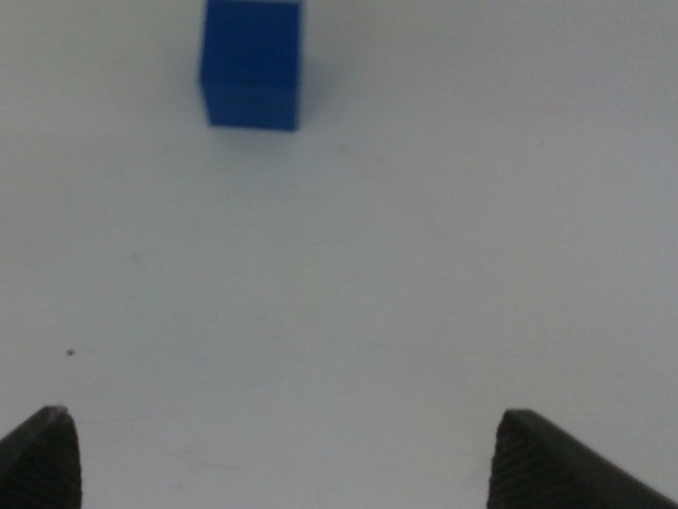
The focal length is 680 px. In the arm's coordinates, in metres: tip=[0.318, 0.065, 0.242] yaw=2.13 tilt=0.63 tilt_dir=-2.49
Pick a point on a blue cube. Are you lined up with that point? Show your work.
Blue cube: pixel (250, 76)
Where the gripper would land if it went straight down: (291, 459)
Gap right in the picture ≈ -0.019 m
Gap up in the picture ≈ 0.175 m
Picture right, in the arm's axes = (cos(yaw), sin(yaw)) = (cos(2.13), sin(2.13)) = (-0.531, 0.848)
Picture up, in the arm's axes = (-sin(yaw), cos(yaw)) = (-0.848, -0.531)
Move = gap right × picture right + gap up × picture up = -0.019 × (-0.531, 0.848) + 0.175 × (-0.848, -0.531) = (-0.138, -0.109) m
Target = tip + move = (0.318, 0.065) + (-0.138, -0.109) = (0.180, -0.044) m
Distance to move = √((-0.138)² + (-0.109)²) = 0.176 m
Lined up (within 0.02 m)? 0.176 ≥ 0.02, so no
